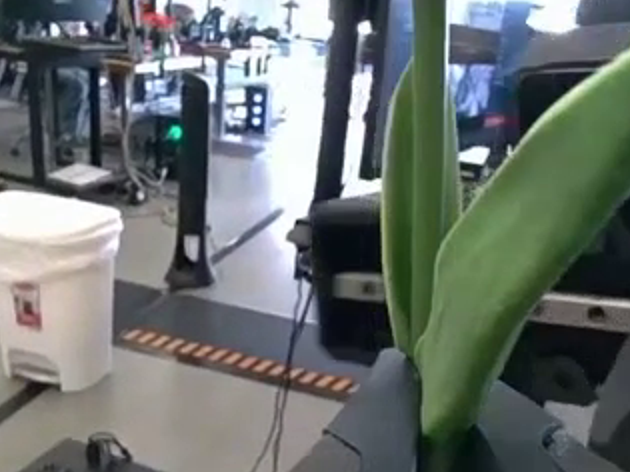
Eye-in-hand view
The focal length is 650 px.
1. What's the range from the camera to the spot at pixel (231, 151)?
5.3 m.
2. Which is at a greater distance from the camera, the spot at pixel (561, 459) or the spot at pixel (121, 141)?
The spot at pixel (121, 141).
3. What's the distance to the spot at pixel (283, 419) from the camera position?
2.2 m.
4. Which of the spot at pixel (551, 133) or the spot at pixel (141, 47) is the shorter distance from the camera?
The spot at pixel (551, 133).
